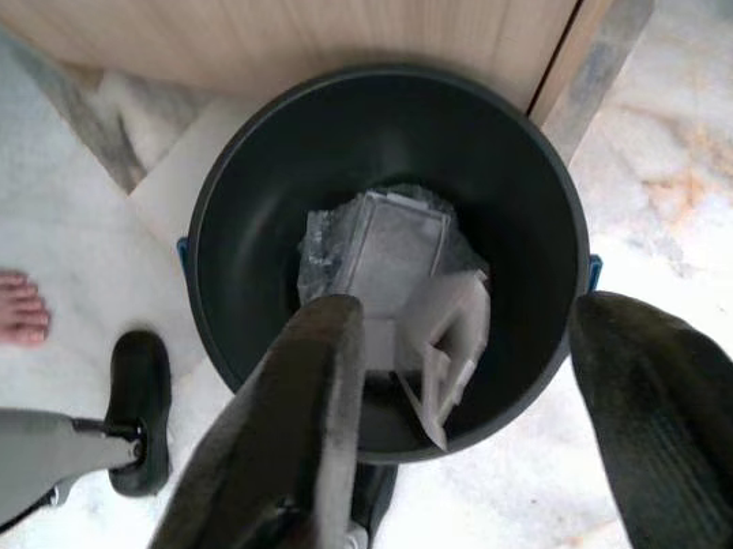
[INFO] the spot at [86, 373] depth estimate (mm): 706
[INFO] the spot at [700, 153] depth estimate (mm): 662
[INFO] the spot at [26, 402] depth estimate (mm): 709
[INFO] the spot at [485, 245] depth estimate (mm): 591
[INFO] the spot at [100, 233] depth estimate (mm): 721
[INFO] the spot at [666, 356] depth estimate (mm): 70
